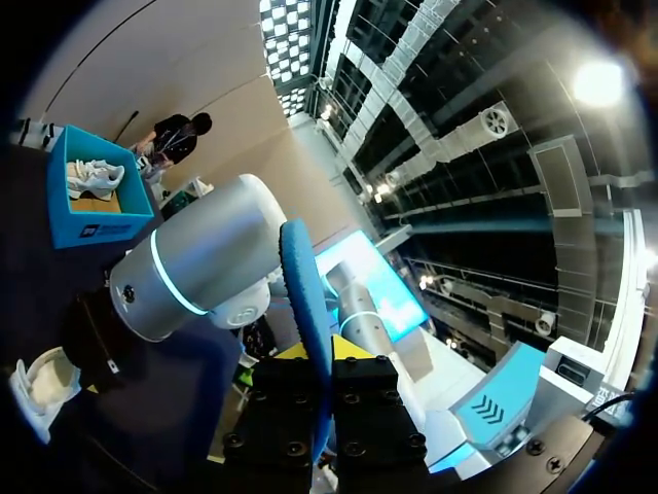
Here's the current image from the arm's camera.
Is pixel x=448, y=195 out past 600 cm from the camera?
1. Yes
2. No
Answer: 2
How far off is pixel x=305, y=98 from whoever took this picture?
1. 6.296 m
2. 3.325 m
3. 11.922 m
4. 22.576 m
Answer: 1
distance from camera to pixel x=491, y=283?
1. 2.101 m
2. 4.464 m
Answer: 2
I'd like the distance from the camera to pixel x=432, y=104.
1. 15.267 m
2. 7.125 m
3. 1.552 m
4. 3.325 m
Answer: 4
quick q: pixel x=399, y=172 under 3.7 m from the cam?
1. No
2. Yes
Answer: 1
